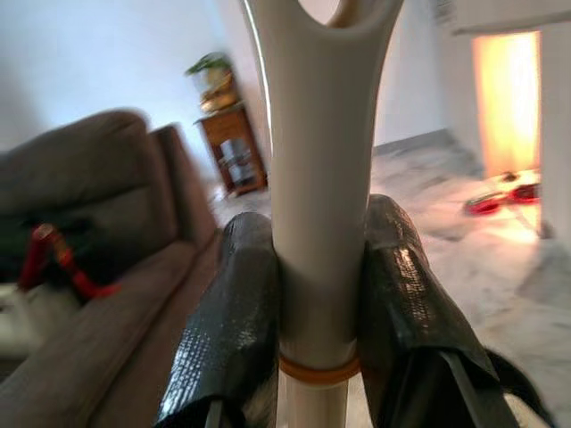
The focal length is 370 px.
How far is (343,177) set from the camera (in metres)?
0.066

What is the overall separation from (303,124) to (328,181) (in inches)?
0.44

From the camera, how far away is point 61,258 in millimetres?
769

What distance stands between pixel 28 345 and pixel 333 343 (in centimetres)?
103.8

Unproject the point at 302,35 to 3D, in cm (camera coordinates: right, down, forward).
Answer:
(0.2, -2.8, 5.7)

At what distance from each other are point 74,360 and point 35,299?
0.629 ft

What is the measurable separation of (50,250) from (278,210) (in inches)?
34.81

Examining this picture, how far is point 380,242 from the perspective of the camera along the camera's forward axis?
7.7 centimetres

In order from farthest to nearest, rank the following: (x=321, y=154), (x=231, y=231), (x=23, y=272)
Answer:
(x=23, y=272) > (x=231, y=231) > (x=321, y=154)

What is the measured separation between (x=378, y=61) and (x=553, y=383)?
1.095 m

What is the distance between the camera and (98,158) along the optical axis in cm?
90.0

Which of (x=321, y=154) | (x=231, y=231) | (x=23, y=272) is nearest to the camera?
(x=321, y=154)

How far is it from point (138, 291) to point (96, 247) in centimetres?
14.0

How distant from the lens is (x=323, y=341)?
0.271 feet

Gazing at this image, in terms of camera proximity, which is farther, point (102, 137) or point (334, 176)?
point (102, 137)

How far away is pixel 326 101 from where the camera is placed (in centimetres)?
6.1

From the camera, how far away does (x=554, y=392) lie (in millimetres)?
840

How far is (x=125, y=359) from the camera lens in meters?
0.779

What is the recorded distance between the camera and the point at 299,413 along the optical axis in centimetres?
10.4

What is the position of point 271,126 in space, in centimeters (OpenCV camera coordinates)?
(-0.3, -1.6, 6.8)

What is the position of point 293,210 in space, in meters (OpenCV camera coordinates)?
(0.001, -0.001, 0.070)

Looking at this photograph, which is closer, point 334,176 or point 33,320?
point 334,176

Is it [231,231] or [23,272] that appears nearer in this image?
[231,231]
